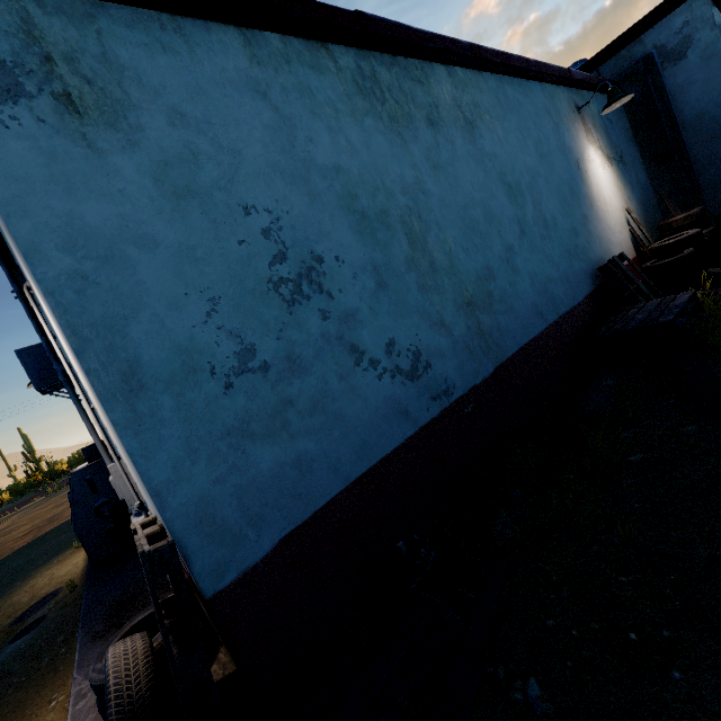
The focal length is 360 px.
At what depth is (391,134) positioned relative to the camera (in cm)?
326

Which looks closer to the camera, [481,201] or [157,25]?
[157,25]

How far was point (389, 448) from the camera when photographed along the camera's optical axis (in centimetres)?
261

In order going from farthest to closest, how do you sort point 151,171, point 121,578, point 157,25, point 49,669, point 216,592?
1. point 121,578
2. point 49,669
3. point 157,25
4. point 151,171
5. point 216,592

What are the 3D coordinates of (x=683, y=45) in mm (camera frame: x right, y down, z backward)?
(6355, -6199, -7098)

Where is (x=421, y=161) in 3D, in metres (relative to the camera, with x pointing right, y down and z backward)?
(0.59, -1.90, -3.45)

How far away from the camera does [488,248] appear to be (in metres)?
3.84

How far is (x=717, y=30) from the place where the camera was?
6742 mm

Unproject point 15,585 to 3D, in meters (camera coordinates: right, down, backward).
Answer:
(-7.33, 4.77, -7.65)

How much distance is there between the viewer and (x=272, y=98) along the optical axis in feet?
8.44

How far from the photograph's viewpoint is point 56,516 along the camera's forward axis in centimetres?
1460

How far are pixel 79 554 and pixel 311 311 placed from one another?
326 inches

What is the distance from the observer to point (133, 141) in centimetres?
198

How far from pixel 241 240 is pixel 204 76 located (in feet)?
3.61

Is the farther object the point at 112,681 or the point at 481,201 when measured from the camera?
the point at 481,201

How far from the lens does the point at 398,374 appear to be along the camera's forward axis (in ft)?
9.13

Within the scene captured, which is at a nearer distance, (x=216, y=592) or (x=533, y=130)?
(x=216, y=592)

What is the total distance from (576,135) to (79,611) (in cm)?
1008

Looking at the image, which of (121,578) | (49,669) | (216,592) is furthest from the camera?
(121,578)

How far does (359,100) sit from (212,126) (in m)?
1.46

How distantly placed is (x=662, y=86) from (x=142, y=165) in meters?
10.4

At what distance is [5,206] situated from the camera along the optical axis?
1.62m

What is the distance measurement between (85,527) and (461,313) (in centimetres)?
655
